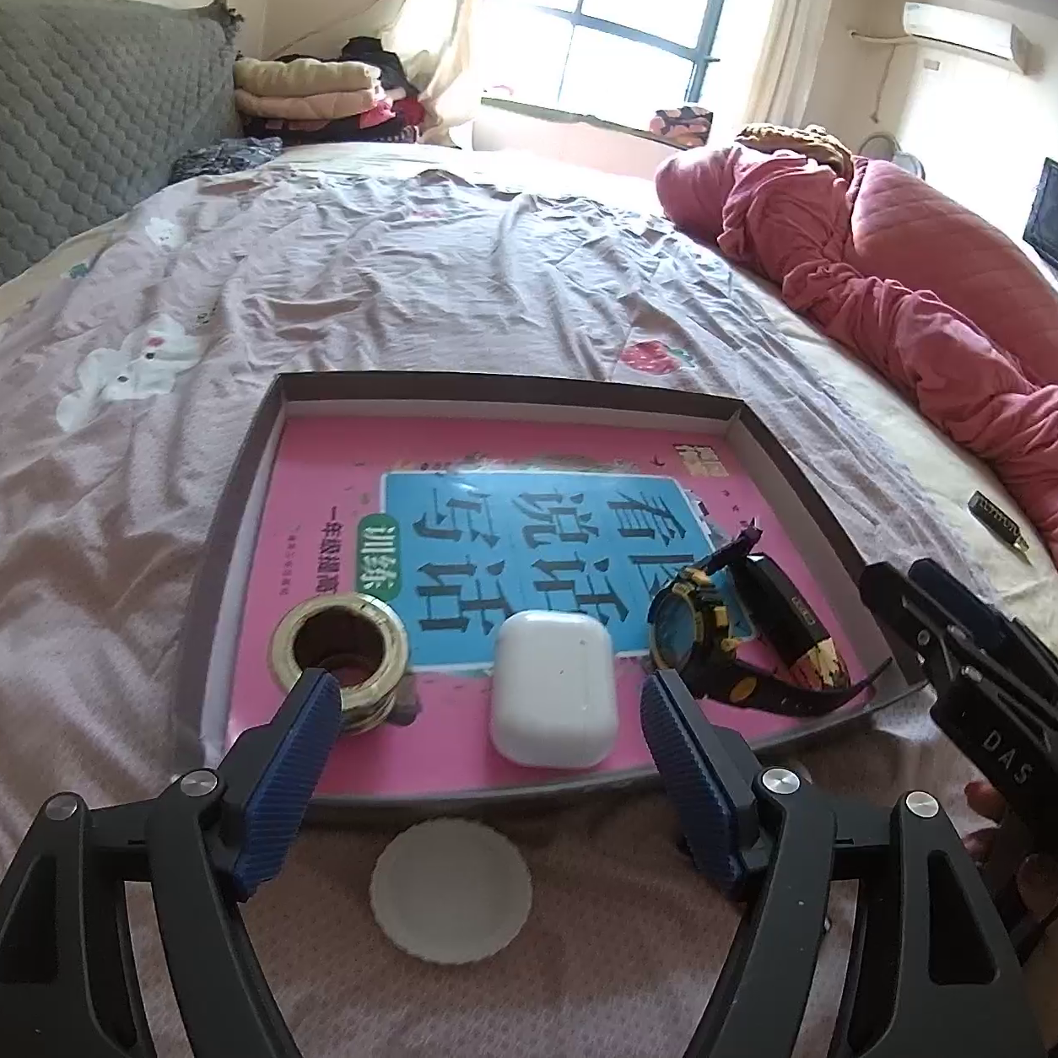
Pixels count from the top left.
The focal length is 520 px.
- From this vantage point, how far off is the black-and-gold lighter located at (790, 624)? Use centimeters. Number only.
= 20.5
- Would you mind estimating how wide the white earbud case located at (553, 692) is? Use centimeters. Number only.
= 4.3
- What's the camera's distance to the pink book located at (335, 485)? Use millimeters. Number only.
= 251
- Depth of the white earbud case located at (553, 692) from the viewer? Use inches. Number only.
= 6.6
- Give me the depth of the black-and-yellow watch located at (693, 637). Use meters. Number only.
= 0.175
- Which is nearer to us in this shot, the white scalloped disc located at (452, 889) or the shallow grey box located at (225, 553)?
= white scalloped disc
